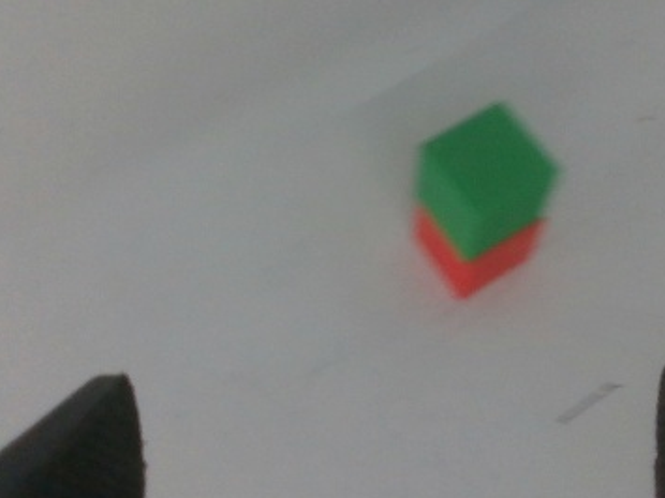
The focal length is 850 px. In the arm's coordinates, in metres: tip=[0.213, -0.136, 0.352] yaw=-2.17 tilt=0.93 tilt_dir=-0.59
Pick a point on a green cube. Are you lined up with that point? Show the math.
Green cube: pixel (487, 171)
Where the gripper would land, going straight down: below the picture
Offset right in the picture: about 0.043 m
Offset up in the picture: about 0.192 m
Picture right, in the arm's axes = (cos(yaw), sin(yaw)) = (cos(-2.17), sin(-2.17)) = (-0.564, -0.826)
Picture up, in the arm's axes = (-sin(yaw), cos(yaw)) = (0.826, -0.564)
Move = offset right * picture right + offset up * picture up = 0.043 * (-0.564, -0.826) + 0.192 * (0.826, -0.564) = (0.134, -0.144) m
Target = tip + move = (0.213, -0.136) + (0.134, -0.144) = (0.347, -0.280) m
Distance to move = sqrt(0.134^2 + (-0.144)^2) = 0.197 m
Lined up (within 0.02 m)? 0.197 >= 0.02, so no
